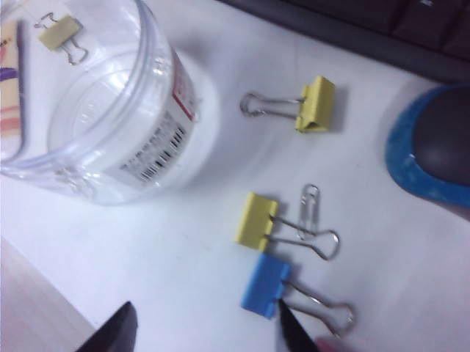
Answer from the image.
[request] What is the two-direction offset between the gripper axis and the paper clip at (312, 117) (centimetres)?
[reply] Right: 4.3 centimeters, up: 2.1 centimeters
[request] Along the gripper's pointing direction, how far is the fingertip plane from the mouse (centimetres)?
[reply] 6.0 centimeters
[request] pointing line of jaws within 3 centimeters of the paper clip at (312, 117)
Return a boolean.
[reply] False
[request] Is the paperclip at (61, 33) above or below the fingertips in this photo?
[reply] Above
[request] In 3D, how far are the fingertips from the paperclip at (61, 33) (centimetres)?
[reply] 21.5 centimeters
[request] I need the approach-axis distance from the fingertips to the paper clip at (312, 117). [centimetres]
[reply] 9.2 centimeters
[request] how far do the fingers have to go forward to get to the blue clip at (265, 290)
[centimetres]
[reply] 4.0 centimeters
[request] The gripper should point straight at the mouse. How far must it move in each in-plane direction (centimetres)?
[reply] Right: 8.3 centimeters, up: 2.3 centimeters
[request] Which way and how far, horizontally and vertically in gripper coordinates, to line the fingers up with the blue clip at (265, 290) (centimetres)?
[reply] Right: 2.0 centimeters, down: 4.2 centimeters
